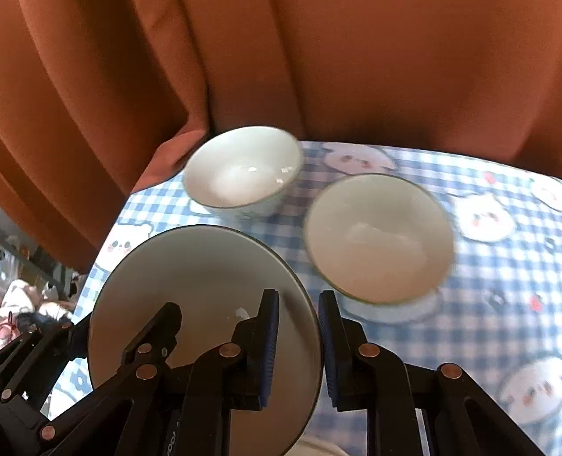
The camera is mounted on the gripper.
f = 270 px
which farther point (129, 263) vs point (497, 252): point (497, 252)
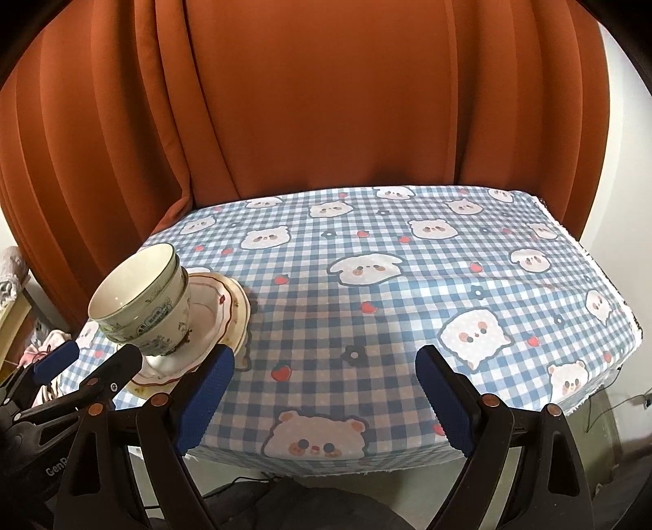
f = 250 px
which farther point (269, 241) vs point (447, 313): point (269, 241)
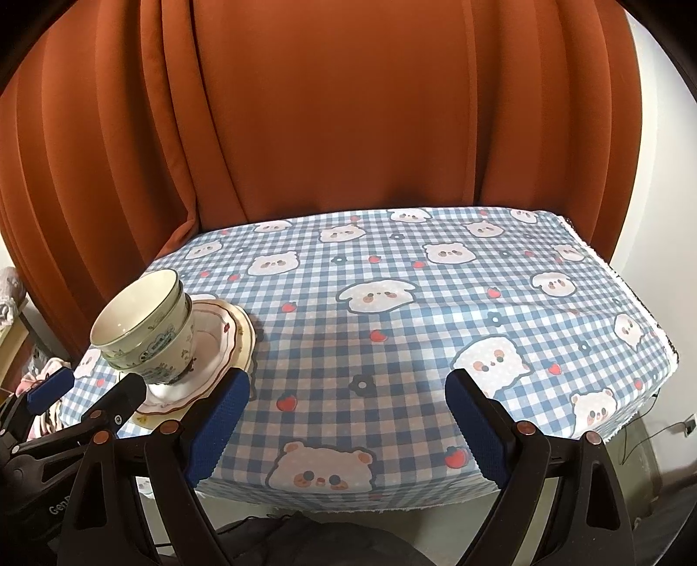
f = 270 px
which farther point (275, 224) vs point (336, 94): point (275, 224)
